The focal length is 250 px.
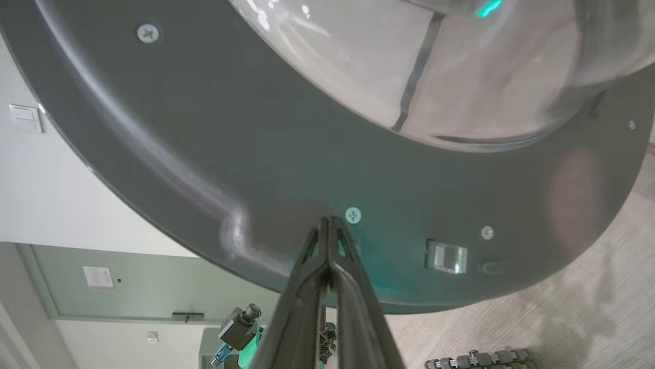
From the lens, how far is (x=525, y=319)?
52.7 cm

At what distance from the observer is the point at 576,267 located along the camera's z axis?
449mm

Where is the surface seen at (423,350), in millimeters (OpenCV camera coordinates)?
(321, 483, 833)

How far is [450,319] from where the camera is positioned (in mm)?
747

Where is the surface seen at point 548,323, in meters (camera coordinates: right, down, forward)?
(0.439, 0.233, 0.479)

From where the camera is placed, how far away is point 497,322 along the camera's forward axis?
23.35 inches

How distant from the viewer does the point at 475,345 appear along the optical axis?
640 mm

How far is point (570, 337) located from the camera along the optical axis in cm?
43.8

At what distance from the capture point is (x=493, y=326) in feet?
1.967

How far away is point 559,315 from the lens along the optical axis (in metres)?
0.464

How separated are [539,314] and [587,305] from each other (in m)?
0.094

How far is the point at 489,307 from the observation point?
621mm

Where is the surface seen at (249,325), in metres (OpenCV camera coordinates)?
(-0.084, 0.128, 0.268)
